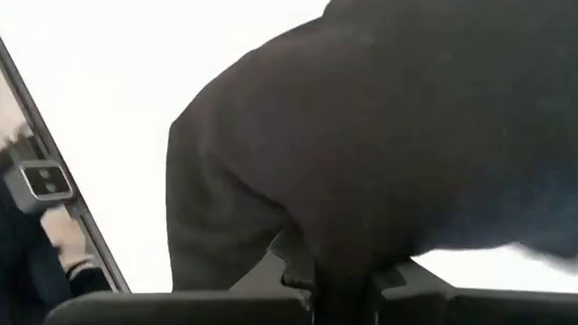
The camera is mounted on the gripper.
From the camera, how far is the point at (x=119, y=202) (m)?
0.365
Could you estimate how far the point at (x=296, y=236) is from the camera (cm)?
8.3
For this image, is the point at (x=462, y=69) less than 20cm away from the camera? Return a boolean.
True
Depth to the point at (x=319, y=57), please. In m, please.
0.095
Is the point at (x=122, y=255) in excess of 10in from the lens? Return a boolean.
True
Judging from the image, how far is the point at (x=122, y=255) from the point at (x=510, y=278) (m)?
0.367
